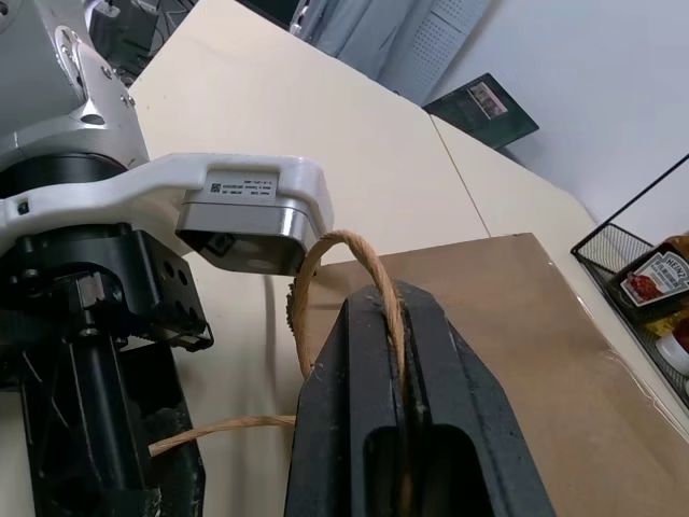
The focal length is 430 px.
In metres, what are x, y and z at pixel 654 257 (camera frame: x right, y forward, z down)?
(0.381, 0.507, -0.001)

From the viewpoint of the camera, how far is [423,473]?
0.063m

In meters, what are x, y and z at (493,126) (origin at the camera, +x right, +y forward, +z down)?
(0.358, 0.977, -0.305)

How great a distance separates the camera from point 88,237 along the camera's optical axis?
12.4 cm

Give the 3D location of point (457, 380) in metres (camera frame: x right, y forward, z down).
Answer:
(0.018, 0.064, 0.018)

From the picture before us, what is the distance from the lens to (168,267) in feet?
0.438

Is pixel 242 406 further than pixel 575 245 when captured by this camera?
No

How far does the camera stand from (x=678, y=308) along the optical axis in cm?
49.7

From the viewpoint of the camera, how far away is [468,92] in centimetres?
109.0

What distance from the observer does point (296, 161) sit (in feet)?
0.417

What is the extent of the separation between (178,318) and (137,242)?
2.5 centimetres

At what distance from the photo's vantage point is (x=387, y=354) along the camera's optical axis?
68mm

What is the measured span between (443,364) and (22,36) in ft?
0.511

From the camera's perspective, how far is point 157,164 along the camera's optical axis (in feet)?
0.422

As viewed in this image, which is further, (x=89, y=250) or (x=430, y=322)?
(x=89, y=250)

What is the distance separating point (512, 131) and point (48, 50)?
96.5cm

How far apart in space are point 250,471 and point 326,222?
0.112 m

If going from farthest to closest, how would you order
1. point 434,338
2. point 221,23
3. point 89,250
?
point 221,23, point 89,250, point 434,338

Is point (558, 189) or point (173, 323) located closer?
point (173, 323)

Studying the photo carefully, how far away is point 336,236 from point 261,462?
127 mm

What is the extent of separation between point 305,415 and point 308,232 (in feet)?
0.235

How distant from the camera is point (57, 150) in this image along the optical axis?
0.137 m

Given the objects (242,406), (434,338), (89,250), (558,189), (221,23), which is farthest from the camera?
(558,189)
